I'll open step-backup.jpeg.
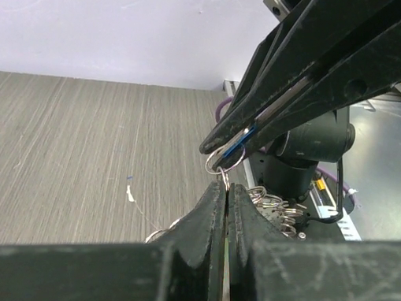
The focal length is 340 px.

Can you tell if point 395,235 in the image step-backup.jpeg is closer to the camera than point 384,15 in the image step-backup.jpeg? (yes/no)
no
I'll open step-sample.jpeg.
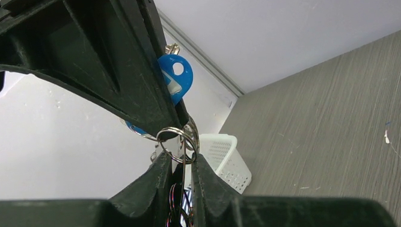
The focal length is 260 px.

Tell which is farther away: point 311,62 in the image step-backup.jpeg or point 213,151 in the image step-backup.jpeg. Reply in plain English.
Of point 311,62 in the image step-backup.jpeg and point 213,151 in the image step-backup.jpeg, the more remote from the camera is point 213,151 in the image step-backup.jpeg.
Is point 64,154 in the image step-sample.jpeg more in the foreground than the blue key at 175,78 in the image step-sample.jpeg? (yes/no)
no
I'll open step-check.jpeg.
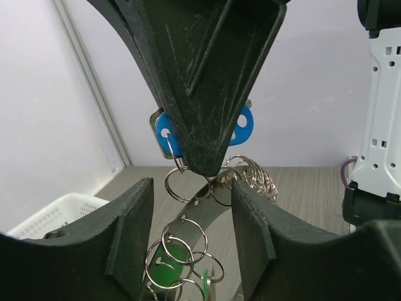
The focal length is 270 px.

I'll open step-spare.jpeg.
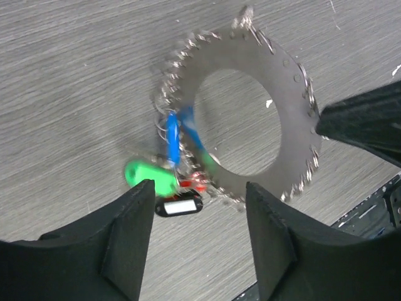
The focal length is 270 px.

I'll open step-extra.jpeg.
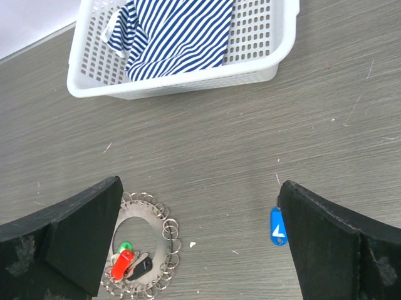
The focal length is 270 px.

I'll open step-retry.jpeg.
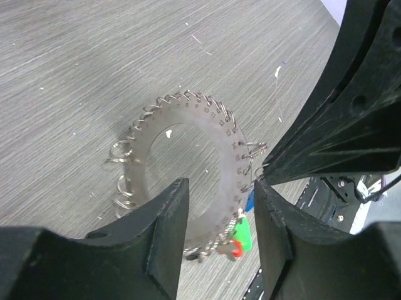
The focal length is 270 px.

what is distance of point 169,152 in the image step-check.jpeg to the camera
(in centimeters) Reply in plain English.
Point 169,152 in the image step-check.jpeg sits 12.3 centimeters from the camera.
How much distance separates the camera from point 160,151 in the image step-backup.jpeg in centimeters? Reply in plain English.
The depth of point 160,151 in the image step-backup.jpeg is 49.6 centimeters.
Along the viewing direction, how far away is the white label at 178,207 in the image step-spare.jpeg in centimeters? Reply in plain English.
Relative to the camera, the white label at 178,207 in the image step-spare.jpeg sits at a depth of 25.7 centimeters.
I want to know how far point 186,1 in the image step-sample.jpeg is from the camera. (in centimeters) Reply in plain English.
Point 186,1 in the image step-sample.jpeg is at a depth of 82.0 centimeters.
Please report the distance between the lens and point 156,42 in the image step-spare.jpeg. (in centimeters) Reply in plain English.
The scene depth at point 156,42 in the image step-spare.jpeg is 25.4 centimeters.
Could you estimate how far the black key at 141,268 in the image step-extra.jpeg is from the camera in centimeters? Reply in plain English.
In camera coordinates, the black key at 141,268 in the image step-extra.jpeg has a depth of 41.1 centimeters.
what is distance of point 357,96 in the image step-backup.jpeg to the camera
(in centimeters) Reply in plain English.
Point 357,96 in the image step-backup.jpeg has a depth from the camera of 13.7 centimeters.
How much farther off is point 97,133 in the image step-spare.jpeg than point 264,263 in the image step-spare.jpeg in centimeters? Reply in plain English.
Depth-wise, point 97,133 in the image step-spare.jpeg exceeds point 264,263 in the image step-spare.jpeg by 14.5 centimeters.
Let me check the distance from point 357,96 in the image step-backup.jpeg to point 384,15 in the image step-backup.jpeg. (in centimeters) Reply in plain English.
A straight line from point 357,96 in the image step-backup.jpeg to point 384,15 in the image step-backup.jpeg would be 3.3 centimeters long.
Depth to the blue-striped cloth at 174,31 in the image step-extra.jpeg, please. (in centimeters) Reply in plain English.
From where the picture was taken, the blue-striped cloth at 174,31 in the image step-extra.jpeg is about 44.2 centimeters away.
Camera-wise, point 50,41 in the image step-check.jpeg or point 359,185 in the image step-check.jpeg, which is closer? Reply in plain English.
Point 50,41 in the image step-check.jpeg and point 359,185 in the image step-check.jpeg differ in depth, and the closer of them is point 359,185 in the image step-check.jpeg.
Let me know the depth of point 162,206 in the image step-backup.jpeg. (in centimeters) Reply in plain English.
From where the picture was taken, point 162,206 in the image step-backup.jpeg is about 41.4 centimeters away.
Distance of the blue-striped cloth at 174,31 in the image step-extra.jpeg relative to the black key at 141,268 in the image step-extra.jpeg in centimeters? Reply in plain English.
The direct distance between the black key at 141,268 in the image step-extra.jpeg and the blue-striped cloth at 174,31 in the image step-extra.jpeg works out to 37.7 centimeters.
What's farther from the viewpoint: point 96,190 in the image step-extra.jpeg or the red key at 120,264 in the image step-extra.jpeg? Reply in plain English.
Measured from the camera, the farther of point 96,190 in the image step-extra.jpeg and the red key at 120,264 in the image step-extra.jpeg is the red key at 120,264 in the image step-extra.jpeg.
